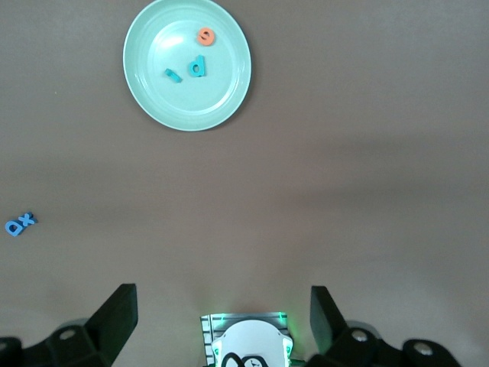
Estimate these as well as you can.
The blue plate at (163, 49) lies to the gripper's left.
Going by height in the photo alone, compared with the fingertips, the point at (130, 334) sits lower.
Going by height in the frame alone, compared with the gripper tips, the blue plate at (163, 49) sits higher.
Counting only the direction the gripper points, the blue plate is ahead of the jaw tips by 34 cm.
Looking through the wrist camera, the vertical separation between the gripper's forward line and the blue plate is 24 cm up.
